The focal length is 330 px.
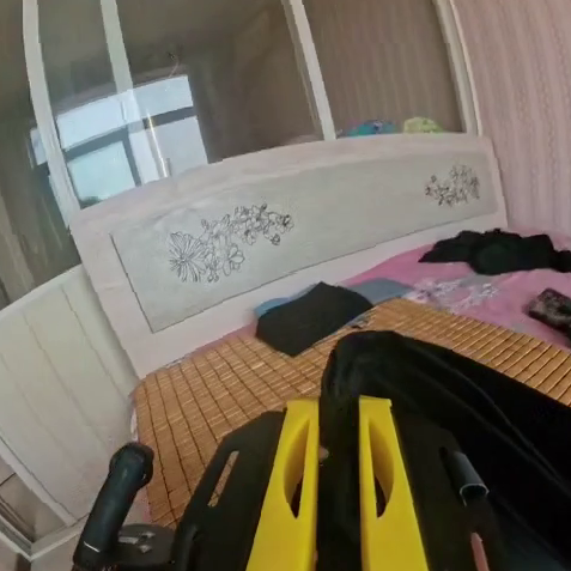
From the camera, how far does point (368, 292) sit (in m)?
1.05

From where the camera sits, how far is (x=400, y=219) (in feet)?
4.26

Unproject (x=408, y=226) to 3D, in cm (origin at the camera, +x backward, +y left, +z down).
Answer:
(-131.7, -48.1, -25.5)

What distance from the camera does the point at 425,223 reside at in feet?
4.43

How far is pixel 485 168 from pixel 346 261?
3.095 feet

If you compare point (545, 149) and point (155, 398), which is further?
point (545, 149)

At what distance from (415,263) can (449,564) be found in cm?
131.3

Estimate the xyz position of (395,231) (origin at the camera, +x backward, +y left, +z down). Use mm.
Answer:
(-1292, -418, -225)

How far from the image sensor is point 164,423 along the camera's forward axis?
2.272 ft

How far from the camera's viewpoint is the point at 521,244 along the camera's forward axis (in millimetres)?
1110

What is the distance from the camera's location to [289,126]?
1313 mm

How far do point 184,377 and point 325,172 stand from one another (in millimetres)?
802

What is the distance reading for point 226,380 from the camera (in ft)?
2.60

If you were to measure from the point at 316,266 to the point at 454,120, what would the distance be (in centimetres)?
123.2

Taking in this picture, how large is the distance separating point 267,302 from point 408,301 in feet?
1.40

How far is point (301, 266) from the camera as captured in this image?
1.15m

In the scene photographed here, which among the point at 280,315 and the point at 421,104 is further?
the point at 421,104

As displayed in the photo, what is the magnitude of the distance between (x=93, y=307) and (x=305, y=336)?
0.71 meters

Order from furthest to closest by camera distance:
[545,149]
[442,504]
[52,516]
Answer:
1. [545,149]
2. [52,516]
3. [442,504]

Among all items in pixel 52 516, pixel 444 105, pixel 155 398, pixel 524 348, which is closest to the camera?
pixel 524 348

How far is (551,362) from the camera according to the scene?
1.666ft

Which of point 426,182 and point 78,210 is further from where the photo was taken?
point 426,182

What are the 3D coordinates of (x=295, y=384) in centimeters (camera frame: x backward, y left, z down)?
(-68.8, -1.8, 20.7)
